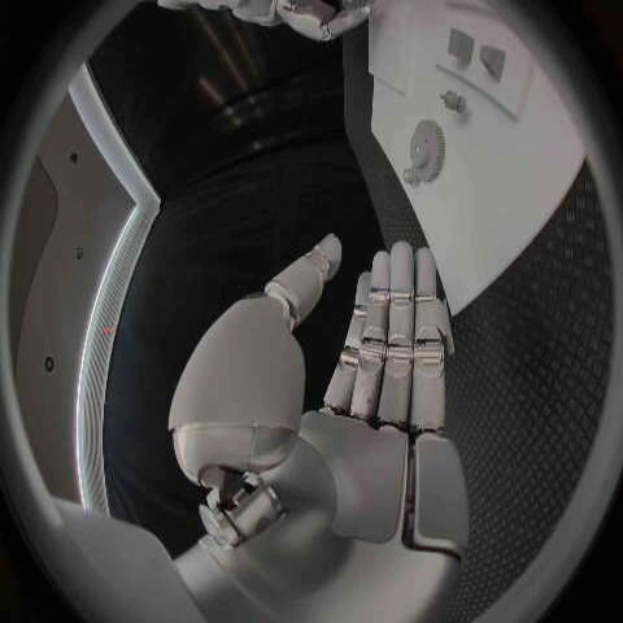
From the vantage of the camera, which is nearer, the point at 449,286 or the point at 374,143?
the point at 449,286

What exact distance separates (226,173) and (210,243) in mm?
761

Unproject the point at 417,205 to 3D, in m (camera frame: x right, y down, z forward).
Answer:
(0.157, -0.128, 0.221)

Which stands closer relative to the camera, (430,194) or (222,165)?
(430,194)

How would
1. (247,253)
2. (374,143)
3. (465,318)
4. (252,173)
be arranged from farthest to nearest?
1. (252,173)
2. (247,253)
3. (374,143)
4. (465,318)

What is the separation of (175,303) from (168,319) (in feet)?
0.303

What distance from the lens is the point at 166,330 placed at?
30.66 inches

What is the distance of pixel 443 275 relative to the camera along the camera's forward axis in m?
0.184

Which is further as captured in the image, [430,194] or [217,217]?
[217,217]

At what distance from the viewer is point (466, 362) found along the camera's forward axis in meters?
0.153

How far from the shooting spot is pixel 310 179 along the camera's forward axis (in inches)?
42.97

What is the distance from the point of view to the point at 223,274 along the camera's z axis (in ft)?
2.921

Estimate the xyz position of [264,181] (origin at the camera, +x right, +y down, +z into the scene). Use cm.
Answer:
(-38.7, -80.8, 118.9)

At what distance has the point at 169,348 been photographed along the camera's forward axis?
0.727 m

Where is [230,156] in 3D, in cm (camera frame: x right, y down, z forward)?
(-75.5, -111.7, 124.2)

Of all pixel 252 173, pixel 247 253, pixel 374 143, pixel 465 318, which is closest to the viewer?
pixel 465 318

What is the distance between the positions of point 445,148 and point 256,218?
1093 mm

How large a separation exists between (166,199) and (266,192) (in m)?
1.221

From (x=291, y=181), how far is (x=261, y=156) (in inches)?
19.54

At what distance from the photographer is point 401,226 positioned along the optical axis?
0.307m

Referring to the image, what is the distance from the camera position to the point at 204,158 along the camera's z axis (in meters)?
1.163

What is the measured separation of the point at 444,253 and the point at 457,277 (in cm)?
3.2

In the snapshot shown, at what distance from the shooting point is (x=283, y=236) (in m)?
0.947
